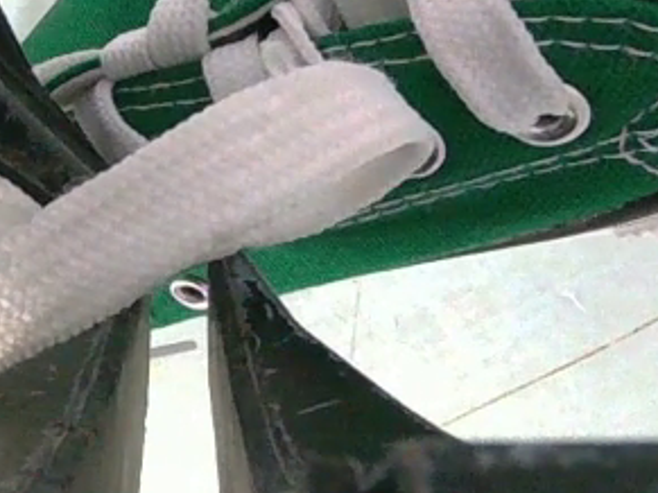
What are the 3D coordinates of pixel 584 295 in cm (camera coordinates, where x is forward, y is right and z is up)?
(17.3, 4.2, -0.8)

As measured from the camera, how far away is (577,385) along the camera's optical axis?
17.9cm

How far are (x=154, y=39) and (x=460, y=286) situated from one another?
0.262 ft

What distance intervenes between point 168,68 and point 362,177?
0.048m

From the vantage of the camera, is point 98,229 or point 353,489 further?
point 98,229

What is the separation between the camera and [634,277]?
16.7 cm

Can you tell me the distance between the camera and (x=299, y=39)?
122mm

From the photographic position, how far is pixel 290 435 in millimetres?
81

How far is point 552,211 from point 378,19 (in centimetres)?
3.4

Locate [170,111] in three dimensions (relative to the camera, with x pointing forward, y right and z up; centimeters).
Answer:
(13.6, -2.3, 1.9)

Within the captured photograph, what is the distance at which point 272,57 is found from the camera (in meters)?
0.125

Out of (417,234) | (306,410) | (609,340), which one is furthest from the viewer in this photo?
(609,340)

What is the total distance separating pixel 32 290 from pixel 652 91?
0.228ft

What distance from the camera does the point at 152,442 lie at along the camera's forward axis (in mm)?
253

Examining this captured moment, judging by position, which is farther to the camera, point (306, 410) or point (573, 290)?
point (573, 290)

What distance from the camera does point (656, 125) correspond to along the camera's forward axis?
11.5 cm

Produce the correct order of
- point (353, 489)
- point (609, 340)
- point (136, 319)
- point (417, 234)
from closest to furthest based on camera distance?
1. point (353, 489)
2. point (136, 319)
3. point (417, 234)
4. point (609, 340)

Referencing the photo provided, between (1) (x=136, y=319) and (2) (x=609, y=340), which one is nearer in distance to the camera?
(1) (x=136, y=319)

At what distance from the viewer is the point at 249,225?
0.317 ft

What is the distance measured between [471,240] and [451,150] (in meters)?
0.022

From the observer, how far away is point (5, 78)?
0.408 ft

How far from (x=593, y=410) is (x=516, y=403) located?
0.55 inches

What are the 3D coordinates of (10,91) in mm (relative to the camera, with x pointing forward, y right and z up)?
(121, -41, 20)
